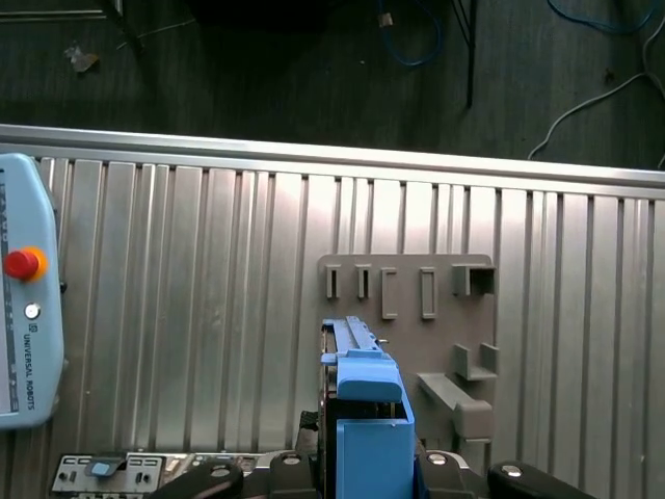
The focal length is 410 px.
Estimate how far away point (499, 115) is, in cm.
136.8
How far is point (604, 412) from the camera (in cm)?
50.2
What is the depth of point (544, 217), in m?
0.509
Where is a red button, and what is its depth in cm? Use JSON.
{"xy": [22, 264], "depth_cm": 41.5}
